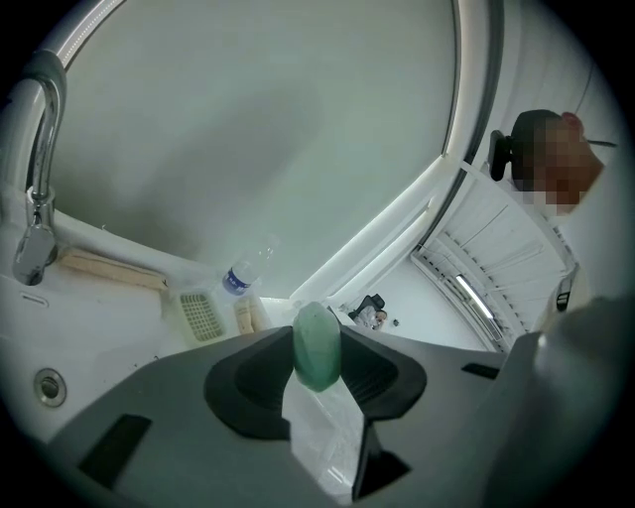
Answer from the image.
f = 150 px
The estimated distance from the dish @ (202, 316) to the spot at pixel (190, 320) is 0.029 meters.
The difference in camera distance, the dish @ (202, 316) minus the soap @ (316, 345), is 0.169 meters.
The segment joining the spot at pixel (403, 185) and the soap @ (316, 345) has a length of 1.328 meters.
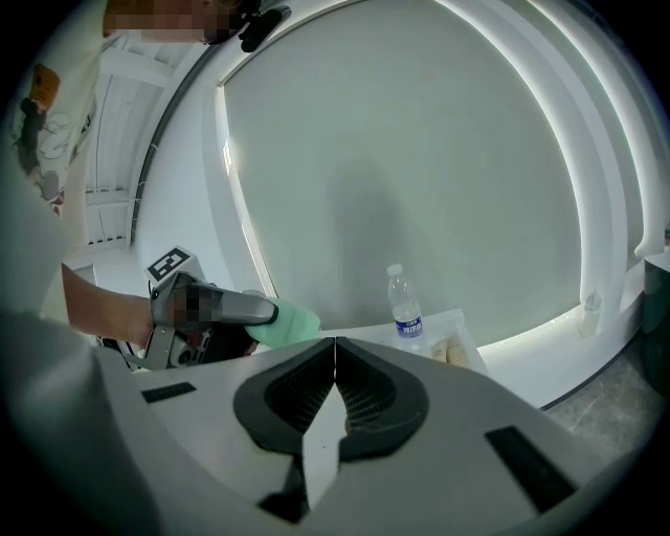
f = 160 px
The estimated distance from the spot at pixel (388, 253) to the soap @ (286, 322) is 0.495 meters.
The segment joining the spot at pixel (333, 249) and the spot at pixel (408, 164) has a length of 0.425 meters.
